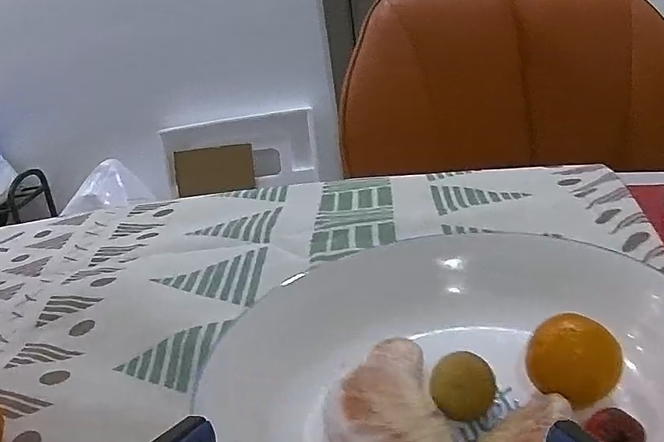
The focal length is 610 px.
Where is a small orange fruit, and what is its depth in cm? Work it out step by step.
Position in the image: (573, 355)
Opposite edges: (557, 393), (594, 320)
Apparent span = sqrt((594 - 557)^2 + (393 - 320)^2) = 82 px
True span ≈ 3.1 cm
Distance = focal length * true span / apparent span = 610 * 3.1 / 82 = 23.1 cm
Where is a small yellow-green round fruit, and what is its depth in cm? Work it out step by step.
Position in the image: (461, 388)
Opposite edges: (438, 361), (487, 410)
Apparent span = sqrt((487 - 438)^2 + (410 - 361)^2) = 69 px
True span ≈ 2.7 cm
Distance = focal length * true span / apparent span = 610 * 2.7 / 69 = 23.9 cm
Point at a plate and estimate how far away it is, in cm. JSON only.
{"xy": [479, 292], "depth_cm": 29.4}
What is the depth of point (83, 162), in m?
1.792
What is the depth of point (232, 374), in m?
0.239
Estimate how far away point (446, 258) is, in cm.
30.3
